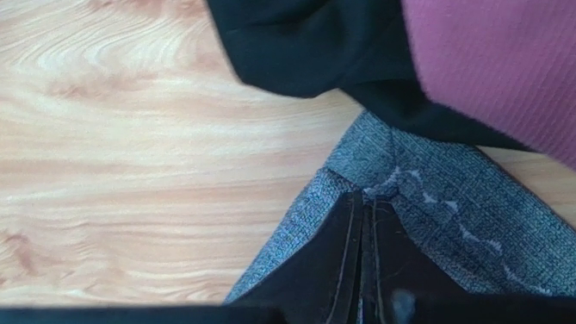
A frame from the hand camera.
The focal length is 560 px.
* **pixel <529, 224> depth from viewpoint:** 15.6 centimetres
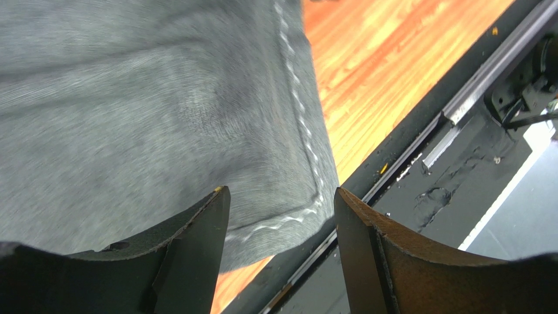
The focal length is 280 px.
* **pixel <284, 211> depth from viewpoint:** 24.4 centimetres
